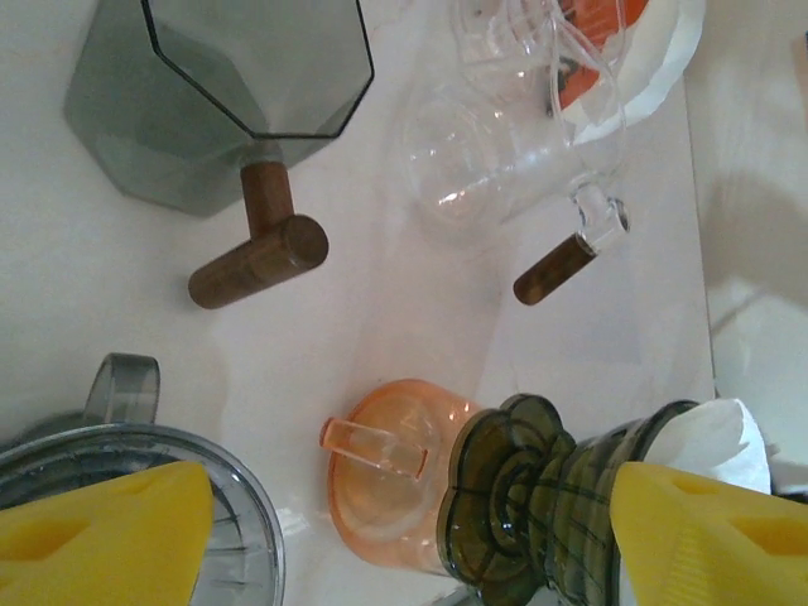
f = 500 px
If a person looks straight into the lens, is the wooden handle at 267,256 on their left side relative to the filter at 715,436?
no

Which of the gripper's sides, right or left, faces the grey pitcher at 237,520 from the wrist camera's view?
left

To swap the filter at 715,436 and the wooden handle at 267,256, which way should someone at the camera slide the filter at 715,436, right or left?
left

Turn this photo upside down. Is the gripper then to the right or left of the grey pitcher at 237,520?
left

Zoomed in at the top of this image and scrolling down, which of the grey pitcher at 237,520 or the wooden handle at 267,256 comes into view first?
the wooden handle

